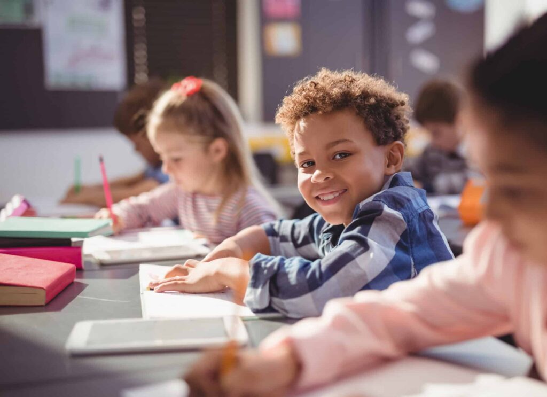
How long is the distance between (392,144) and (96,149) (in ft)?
11.2

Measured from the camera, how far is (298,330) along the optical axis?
61cm

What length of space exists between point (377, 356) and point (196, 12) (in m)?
4.21

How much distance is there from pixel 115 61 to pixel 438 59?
2.59 metres

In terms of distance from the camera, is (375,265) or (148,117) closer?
(375,265)

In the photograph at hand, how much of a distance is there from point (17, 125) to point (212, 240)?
2.86 meters

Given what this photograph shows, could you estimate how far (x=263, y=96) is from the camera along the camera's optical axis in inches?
180

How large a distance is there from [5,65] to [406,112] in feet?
11.3

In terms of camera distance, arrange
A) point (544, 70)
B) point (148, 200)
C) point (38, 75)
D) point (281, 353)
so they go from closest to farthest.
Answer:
point (544, 70)
point (281, 353)
point (148, 200)
point (38, 75)

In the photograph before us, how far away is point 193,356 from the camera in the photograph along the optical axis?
0.71 metres

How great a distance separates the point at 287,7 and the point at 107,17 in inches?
52.7

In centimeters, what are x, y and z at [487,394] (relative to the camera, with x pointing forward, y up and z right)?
(55, -18, 20)

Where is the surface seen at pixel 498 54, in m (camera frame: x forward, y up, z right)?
(0.52, 0.13, 0.20)

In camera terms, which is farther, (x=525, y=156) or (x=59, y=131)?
(x=59, y=131)

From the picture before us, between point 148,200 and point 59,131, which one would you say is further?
point 59,131

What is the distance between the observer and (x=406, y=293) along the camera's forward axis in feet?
2.20

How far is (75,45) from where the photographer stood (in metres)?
4.01

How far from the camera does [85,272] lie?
120cm

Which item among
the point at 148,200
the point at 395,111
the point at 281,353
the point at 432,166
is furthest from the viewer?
the point at 432,166

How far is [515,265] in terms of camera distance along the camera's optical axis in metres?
0.61

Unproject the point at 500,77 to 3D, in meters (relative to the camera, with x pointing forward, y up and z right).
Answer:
(0.51, 0.10, 0.20)

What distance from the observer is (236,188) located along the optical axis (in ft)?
6.05

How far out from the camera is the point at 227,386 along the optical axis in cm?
52
